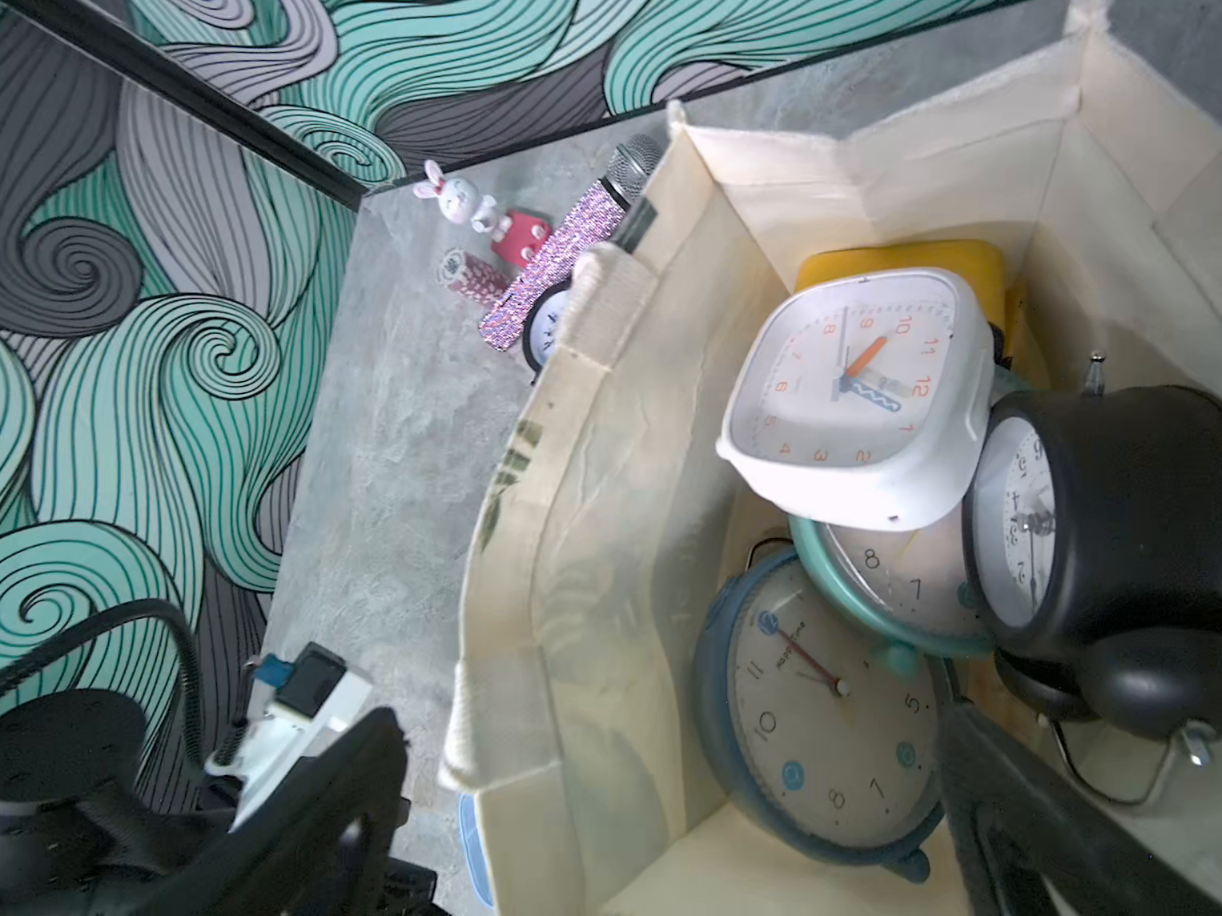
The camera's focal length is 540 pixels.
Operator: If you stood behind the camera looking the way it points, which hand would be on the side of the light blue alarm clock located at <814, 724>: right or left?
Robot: right
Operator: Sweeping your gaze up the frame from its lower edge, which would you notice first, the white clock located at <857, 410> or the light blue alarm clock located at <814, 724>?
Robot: the light blue alarm clock
